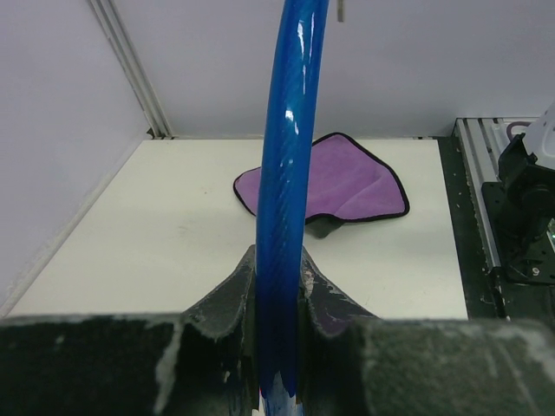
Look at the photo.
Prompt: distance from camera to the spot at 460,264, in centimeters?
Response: 50.9 cm

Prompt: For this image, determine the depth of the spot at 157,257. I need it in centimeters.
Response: 58.7 cm

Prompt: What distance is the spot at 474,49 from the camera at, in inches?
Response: 24.9 in

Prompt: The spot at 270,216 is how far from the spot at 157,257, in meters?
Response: 0.552 m

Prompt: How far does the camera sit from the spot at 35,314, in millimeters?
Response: 538 mm

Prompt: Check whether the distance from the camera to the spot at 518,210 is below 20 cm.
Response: no

